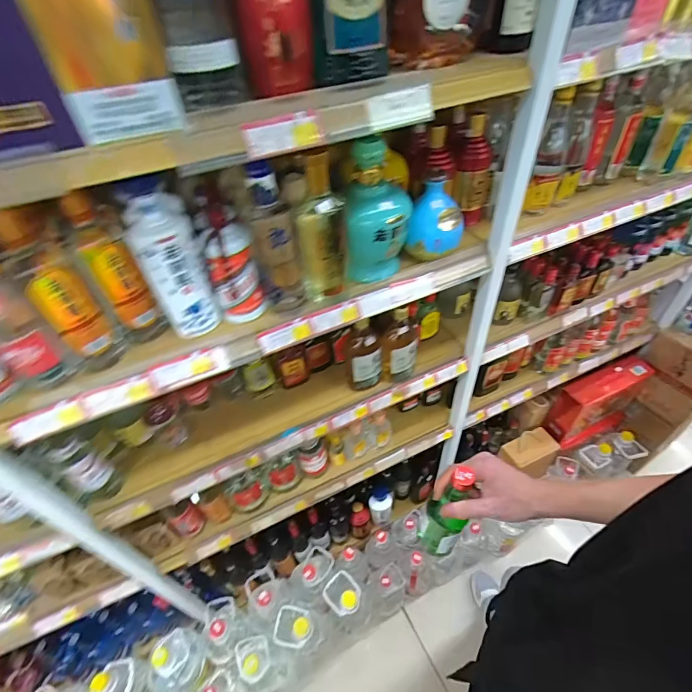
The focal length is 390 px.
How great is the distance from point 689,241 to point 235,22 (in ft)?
4.279

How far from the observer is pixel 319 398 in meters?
0.929

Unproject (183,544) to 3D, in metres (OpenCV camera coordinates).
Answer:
(-0.405, 0.495, 0.969)

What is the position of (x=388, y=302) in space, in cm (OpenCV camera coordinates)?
(7.6, -7.8, 70.5)

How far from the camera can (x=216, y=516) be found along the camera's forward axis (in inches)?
38.56

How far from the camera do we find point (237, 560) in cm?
125.5

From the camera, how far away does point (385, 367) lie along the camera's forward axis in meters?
0.927

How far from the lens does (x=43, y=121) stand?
0.374 meters

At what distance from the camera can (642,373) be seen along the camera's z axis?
1364 millimetres

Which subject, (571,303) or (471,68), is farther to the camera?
(571,303)

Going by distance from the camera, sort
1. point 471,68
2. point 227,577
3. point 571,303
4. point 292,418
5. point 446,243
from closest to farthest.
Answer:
point 471,68 → point 446,243 → point 292,418 → point 571,303 → point 227,577

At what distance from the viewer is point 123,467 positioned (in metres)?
0.777

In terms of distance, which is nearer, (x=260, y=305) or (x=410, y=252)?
(x=260, y=305)

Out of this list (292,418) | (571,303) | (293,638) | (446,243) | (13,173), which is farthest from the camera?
(293,638)

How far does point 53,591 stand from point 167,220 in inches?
35.86

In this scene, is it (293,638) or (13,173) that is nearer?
(13,173)

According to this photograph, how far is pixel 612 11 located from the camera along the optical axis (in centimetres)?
53.3

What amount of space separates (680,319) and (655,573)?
1.310 metres

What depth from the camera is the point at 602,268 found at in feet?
3.304

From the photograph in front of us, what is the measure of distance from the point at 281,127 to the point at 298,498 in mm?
900

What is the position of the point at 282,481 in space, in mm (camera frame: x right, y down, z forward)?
(-168, 359, 1030)

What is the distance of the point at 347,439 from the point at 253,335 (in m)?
0.554

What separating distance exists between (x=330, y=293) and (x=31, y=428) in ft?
1.561
